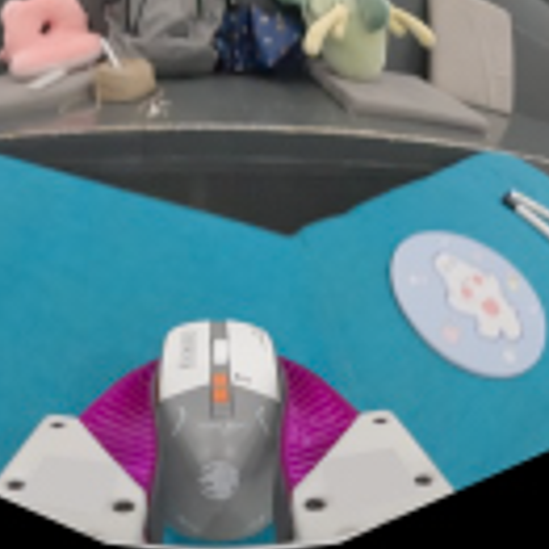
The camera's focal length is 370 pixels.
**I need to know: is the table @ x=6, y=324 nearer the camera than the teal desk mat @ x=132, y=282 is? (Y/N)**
Y.

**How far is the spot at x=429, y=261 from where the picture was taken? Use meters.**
0.363 meters.

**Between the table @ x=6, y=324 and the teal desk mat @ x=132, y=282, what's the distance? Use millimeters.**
117 millimeters.

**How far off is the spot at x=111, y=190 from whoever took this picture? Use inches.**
16.2 inches.

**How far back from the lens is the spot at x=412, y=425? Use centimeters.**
22.9 centimeters.

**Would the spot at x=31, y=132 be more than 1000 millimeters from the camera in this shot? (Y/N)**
N.

